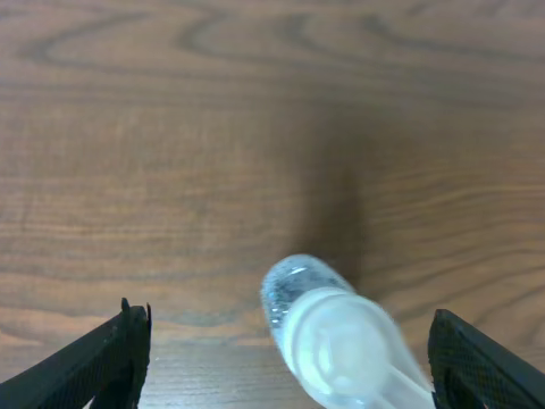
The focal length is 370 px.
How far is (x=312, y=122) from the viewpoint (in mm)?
314

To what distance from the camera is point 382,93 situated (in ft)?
1.046

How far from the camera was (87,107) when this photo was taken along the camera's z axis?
0.322 meters

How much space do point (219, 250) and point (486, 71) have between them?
0.933 ft

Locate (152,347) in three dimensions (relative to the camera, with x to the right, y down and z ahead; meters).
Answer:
(-0.087, 0.104, 0.273)

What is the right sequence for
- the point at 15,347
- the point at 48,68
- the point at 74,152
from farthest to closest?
the point at 48,68
the point at 74,152
the point at 15,347

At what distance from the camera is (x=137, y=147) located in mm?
312

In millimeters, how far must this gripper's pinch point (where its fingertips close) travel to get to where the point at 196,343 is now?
199

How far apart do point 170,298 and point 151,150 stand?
122 mm

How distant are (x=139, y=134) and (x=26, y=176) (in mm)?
96

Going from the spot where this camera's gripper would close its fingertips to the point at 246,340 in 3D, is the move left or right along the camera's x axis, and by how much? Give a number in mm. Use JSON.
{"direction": "left", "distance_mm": 22}

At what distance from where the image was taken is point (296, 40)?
33.4cm

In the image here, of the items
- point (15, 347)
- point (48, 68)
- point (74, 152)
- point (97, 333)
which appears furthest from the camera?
point (48, 68)

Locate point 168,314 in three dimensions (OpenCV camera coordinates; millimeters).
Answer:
(-77, 82, 279)

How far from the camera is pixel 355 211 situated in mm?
294

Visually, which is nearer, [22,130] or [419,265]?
[419,265]

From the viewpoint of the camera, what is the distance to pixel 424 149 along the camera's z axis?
30.6cm

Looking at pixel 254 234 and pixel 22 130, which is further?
pixel 22 130

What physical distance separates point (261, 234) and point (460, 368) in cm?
22.0

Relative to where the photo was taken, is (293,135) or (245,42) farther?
(245,42)

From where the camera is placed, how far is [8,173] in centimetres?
30.9

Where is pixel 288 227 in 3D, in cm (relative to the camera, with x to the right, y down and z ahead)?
(1.3, 1.8, 29.2)

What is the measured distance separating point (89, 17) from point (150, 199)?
18.8cm

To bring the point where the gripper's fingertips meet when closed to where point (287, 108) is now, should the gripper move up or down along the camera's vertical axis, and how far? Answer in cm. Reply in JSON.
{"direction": "up", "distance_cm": 11.7}

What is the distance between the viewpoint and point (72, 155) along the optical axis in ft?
1.022

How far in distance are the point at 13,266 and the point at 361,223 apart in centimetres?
27.3

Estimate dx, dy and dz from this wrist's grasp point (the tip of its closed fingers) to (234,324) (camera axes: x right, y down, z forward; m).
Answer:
(-0.032, 0.055, 0.181)
